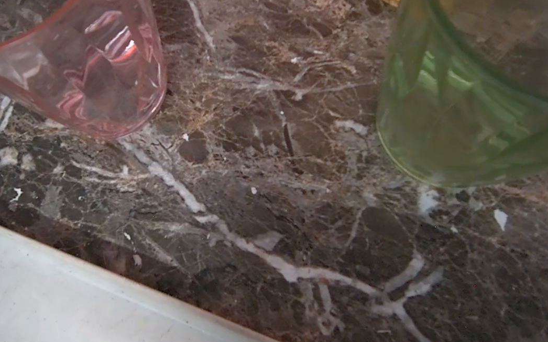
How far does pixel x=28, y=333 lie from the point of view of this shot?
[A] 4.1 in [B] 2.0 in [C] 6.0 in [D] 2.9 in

C

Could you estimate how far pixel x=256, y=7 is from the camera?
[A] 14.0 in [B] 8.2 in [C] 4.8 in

B

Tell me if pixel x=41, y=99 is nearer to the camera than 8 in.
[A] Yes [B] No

A

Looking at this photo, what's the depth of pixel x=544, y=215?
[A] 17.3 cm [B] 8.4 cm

A

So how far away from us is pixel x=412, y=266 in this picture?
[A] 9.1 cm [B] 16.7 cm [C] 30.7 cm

B

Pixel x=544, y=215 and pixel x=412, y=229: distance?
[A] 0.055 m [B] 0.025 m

A

